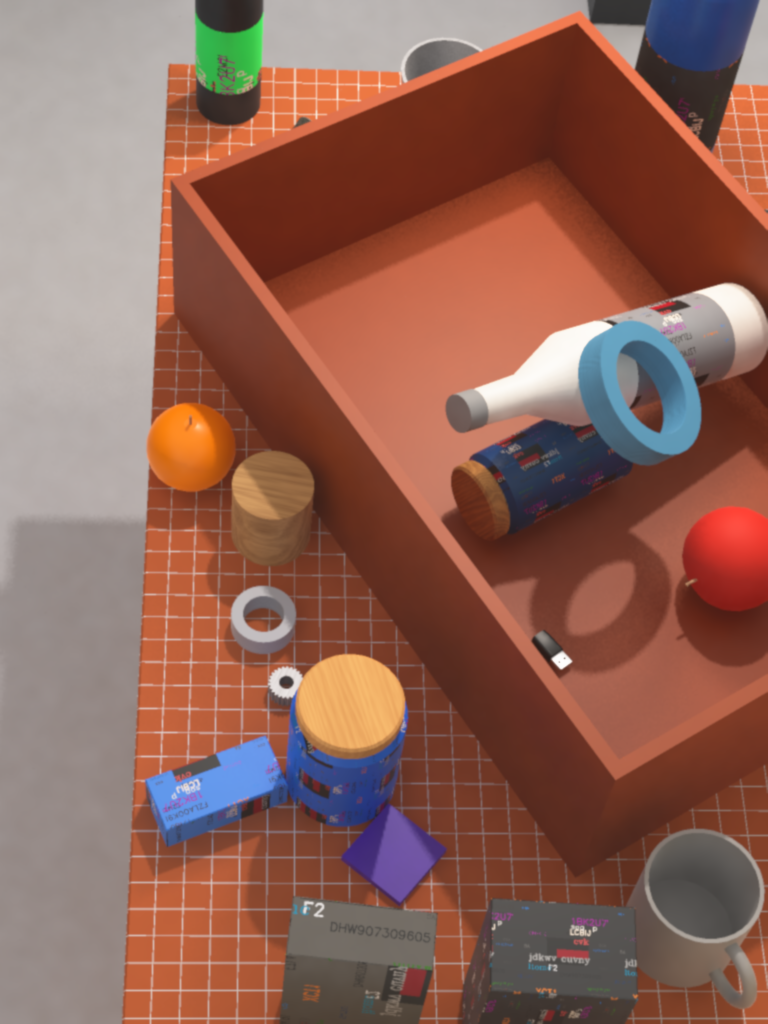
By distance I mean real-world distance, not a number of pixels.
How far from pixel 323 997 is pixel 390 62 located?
1.729 m

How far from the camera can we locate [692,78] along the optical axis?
168.7cm

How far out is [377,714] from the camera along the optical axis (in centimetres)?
136.0

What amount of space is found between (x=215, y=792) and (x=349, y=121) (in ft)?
1.839

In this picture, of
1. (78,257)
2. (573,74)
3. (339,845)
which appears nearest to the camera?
(339,845)

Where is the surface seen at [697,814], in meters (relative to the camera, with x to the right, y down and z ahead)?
(0.235, 0.227, 1.476)

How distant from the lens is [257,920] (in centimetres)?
140.6

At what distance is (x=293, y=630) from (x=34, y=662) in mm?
740

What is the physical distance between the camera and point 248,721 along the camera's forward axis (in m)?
1.490

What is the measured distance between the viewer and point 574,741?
1.331 metres

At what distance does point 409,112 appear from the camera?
1.642 m

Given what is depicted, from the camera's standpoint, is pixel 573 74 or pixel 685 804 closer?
pixel 685 804

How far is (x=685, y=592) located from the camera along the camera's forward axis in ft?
5.174

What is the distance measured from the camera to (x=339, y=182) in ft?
5.457

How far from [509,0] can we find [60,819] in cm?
138.3

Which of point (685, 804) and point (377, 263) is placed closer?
point (685, 804)

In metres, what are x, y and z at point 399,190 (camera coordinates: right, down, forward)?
(0.014, -0.282, 1.723)

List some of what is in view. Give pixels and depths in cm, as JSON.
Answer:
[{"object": "box", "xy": [216, 790], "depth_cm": 142.4}, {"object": "tile", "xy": [393, 854], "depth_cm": 143.3}]
